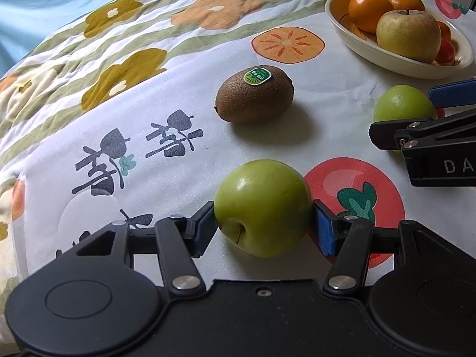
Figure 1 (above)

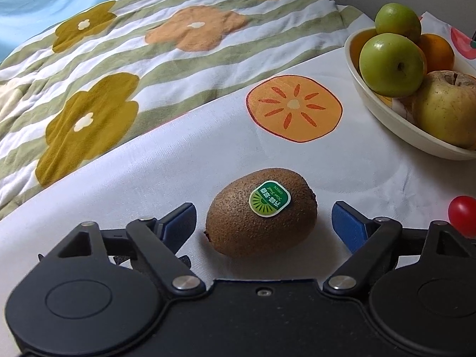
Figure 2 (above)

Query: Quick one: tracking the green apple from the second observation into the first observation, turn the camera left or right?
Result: left
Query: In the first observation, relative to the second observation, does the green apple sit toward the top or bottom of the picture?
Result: bottom
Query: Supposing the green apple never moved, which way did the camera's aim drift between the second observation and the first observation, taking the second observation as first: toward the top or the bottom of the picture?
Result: the top
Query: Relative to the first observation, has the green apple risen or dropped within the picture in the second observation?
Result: risen
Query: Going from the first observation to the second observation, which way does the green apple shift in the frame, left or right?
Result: right
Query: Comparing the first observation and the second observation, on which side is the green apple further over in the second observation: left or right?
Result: right
